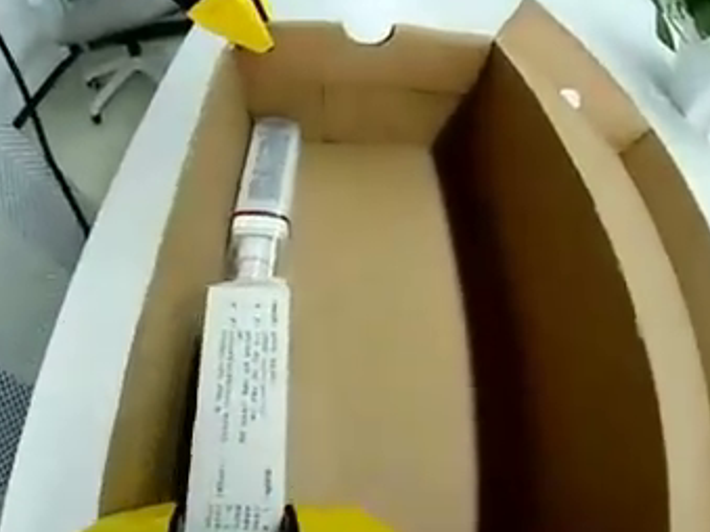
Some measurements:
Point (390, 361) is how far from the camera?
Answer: Point (390, 361) sits about 20.1 centimeters away.
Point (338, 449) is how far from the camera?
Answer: Point (338, 449) sits about 17.5 centimeters away.
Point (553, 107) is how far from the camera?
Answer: Point (553, 107) sits about 20.3 centimeters away.
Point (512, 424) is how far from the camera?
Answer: Point (512, 424) sits about 18.4 centimeters away.
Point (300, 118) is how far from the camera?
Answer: Point (300, 118) sits about 26.6 centimeters away.
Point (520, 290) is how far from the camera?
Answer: Point (520, 290) sits about 20.3 centimeters away.
